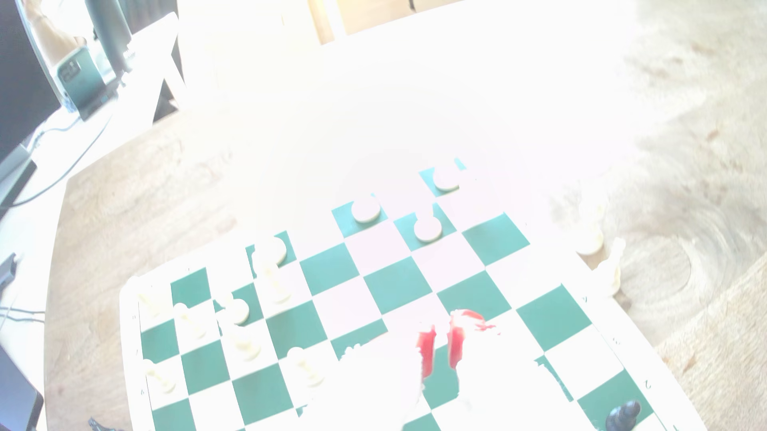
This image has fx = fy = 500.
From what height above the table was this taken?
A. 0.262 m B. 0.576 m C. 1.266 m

A

